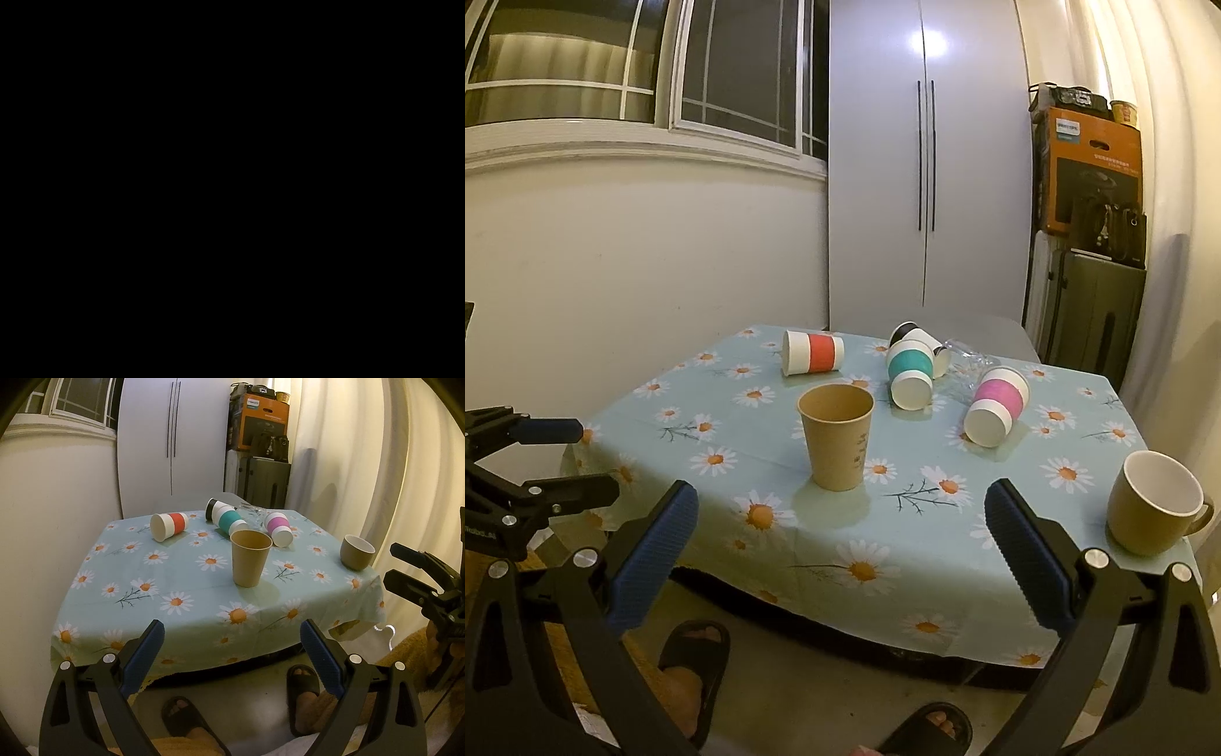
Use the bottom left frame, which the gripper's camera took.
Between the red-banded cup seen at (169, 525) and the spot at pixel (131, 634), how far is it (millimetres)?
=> 282 mm
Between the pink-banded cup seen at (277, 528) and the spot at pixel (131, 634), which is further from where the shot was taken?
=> the pink-banded cup seen at (277, 528)
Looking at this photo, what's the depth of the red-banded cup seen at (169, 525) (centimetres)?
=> 41.5 cm
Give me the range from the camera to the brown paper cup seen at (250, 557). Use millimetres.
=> 279 mm
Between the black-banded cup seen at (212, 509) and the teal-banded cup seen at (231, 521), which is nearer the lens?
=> the teal-banded cup
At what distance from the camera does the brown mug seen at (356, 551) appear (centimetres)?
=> 36.7 cm
